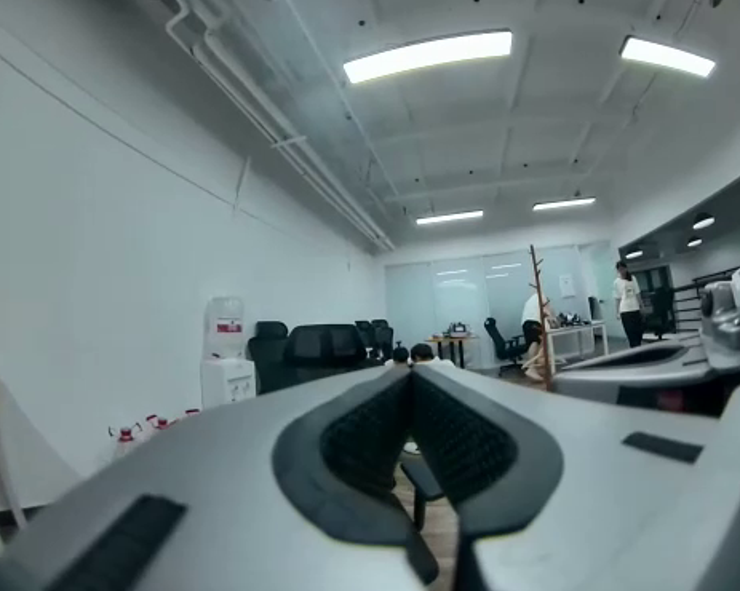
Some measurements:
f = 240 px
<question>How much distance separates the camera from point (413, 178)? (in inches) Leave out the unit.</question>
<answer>152.1</answer>
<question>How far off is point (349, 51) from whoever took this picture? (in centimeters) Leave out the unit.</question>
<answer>158.2</answer>
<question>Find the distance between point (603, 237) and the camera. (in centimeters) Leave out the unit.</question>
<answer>345.6</answer>
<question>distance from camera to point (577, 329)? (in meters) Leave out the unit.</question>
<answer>2.589</answer>
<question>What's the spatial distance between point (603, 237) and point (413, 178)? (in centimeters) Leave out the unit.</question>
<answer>411.9</answer>
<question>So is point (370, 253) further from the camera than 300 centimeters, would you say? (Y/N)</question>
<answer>Y</answer>
